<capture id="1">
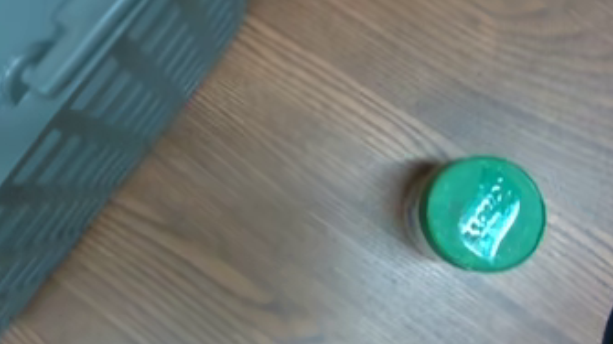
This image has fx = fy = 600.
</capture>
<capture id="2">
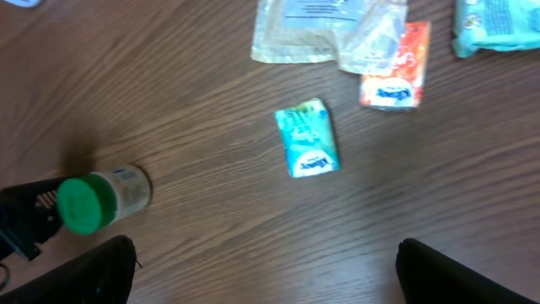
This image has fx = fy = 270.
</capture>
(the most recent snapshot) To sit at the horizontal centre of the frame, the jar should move right.
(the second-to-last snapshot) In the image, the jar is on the right.
